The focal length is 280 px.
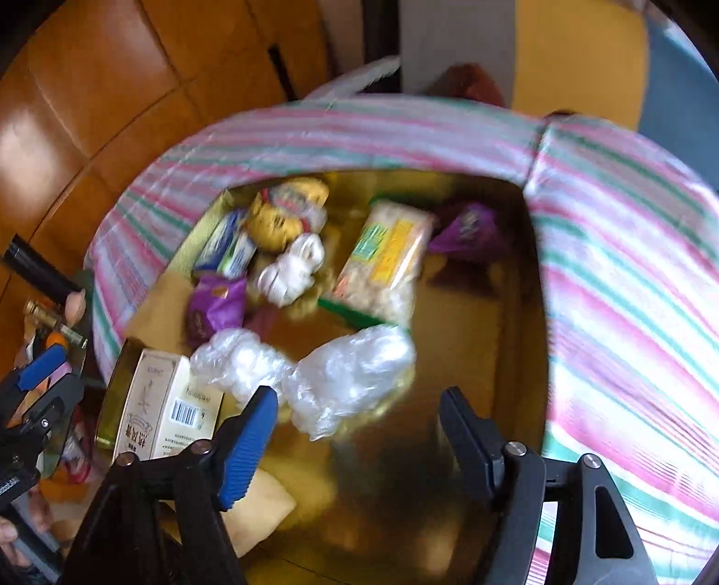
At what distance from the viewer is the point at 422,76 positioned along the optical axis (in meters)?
0.711

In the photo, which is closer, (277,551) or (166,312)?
(277,551)

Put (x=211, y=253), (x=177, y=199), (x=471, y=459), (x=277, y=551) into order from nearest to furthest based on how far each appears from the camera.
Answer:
(x=471, y=459), (x=277, y=551), (x=211, y=253), (x=177, y=199)

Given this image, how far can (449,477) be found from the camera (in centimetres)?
12.8

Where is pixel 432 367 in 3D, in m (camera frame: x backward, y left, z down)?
(-0.167, -0.045, 0.046)

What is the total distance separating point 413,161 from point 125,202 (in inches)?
28.21

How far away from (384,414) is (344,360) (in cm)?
5.1

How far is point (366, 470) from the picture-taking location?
0.141 metres

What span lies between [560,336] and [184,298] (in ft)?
0.922

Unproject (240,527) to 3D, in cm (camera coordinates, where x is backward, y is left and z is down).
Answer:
(-9.4, 5.9, 11.4)

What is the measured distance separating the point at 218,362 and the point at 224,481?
0.335 feet

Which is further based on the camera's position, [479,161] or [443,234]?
[479,161]

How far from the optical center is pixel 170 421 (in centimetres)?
12.8

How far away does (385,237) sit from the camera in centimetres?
18.9

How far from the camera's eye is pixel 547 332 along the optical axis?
0.356 ft

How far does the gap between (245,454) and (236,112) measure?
1.132m

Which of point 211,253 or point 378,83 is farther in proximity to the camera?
point 378,83

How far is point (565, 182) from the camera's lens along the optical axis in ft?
0.781

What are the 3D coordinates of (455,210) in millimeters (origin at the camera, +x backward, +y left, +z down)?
(-195, -70, -61)

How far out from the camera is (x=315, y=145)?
1.194ft

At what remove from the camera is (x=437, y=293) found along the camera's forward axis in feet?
0.640

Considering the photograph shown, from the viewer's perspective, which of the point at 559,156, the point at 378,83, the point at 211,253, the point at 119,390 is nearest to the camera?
the point at 119,390

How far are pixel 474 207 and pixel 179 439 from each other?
249mm
